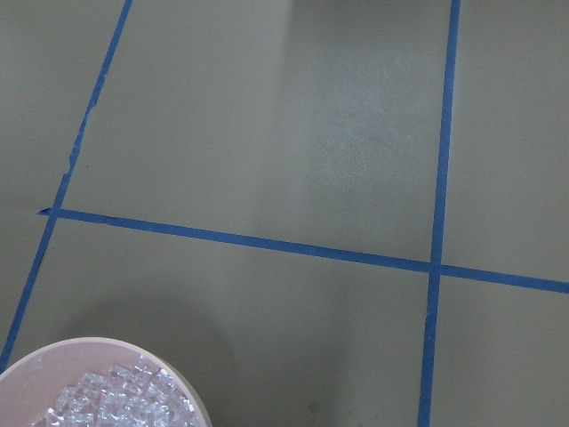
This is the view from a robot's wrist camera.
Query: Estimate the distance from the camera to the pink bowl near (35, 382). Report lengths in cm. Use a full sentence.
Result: In camera coordinates, the pink bowl near (35, 382) has a depth of 33.5 cm.
